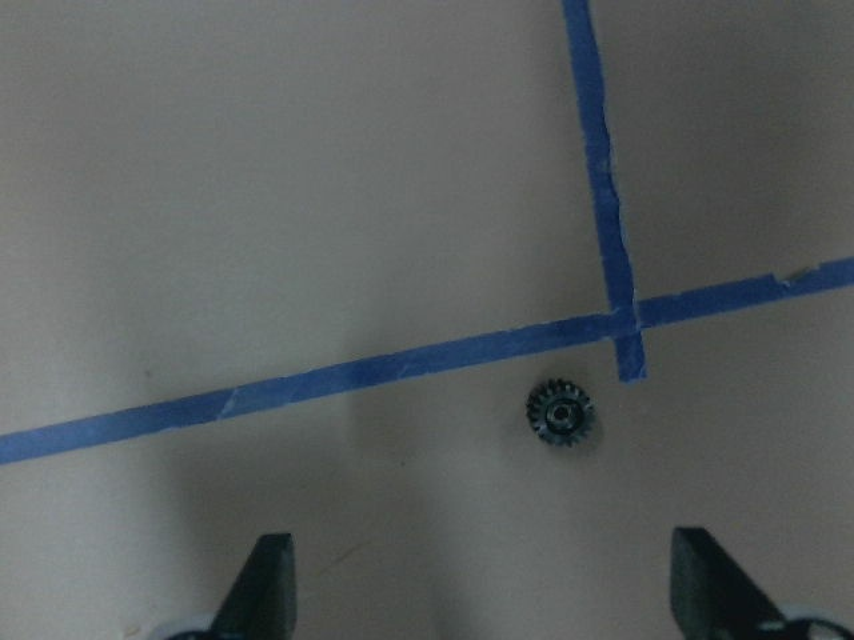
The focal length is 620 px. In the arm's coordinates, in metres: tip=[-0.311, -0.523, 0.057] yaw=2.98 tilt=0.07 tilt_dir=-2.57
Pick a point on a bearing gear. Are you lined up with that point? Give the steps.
Bearing gear: at (558, 406)
Where the gripper would land: (459, 474)
Gap right in the image ≈ 0.035 m
Gap up in the image ≈ 0.024 m
Image right, in the arm's axes = (cos(yaw), sin(yaw)) = (cos(2.98), sin(2.98)) = (-0.987, 0.161)
Image up, in the arm's axes = (-sin(yaw), cos(yaw)) = (-0.161, -0.987)
Move = gap right * image right + gap up * image up = 0.035 * (-0.987, 0.161) + 0.024 * (-0.161, -0.987) = (-0.038, -0.018) m
Target = tip + move = (-0.311, -0.523) + (-0.038, -0.018) = (-0.349, -0.541) m
Distance to move = sqrt((-0.038)^2 + (-0.018)^2) = 0.042 m
Lined up (within 0.02 m)? 0.042 >= 0.02, so no
